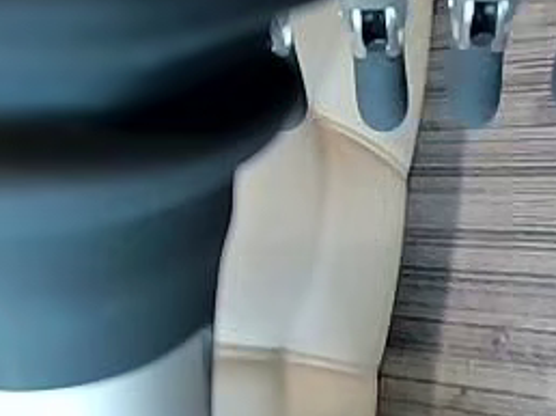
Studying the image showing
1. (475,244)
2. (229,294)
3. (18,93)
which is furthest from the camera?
(475,244)

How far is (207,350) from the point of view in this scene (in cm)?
8.2

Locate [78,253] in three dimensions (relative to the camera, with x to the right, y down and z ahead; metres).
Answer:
(-0.018, 0.004, 0.063)

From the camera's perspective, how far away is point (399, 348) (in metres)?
0.687

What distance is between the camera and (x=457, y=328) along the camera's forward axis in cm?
66.2

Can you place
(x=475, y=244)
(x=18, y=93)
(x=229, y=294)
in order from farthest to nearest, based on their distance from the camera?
(x=475, y=244) > (x=229, y=294) > (x=18, y=93)

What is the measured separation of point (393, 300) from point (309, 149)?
0.704 feet

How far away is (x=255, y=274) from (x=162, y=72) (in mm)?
409

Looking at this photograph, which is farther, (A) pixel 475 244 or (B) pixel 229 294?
(A) pixel 475 244

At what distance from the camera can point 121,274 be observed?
0.066m

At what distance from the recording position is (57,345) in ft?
0.224

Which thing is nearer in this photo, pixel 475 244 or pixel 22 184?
pixel 22 184

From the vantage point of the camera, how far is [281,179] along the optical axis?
19.24 inches

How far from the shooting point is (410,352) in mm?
680

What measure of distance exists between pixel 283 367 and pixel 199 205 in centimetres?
44.4

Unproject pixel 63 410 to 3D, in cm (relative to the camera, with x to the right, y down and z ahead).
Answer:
(-2.2, 2.1, 7.3)

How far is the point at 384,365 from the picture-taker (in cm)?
69.7

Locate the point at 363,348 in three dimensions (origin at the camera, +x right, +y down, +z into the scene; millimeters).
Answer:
(79, 130, 612)

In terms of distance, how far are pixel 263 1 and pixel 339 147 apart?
51.5 cm

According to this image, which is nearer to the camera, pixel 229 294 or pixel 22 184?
pixel 22 184

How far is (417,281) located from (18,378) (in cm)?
65.6

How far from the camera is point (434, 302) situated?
2.239 ft
